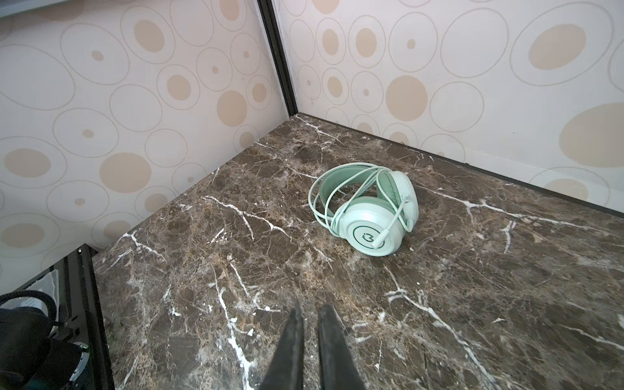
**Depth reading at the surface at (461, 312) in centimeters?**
30.9 cm

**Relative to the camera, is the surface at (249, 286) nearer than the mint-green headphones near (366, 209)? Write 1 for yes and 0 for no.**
0

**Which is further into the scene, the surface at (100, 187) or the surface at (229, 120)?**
the surface at (229, 120)

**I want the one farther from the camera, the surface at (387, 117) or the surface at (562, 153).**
the surface at (387, 117)

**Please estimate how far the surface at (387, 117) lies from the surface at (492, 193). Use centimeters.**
29.8 cm

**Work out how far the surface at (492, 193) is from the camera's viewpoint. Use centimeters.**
42.5 cm

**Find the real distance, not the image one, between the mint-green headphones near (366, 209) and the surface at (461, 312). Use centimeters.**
18.7 cm

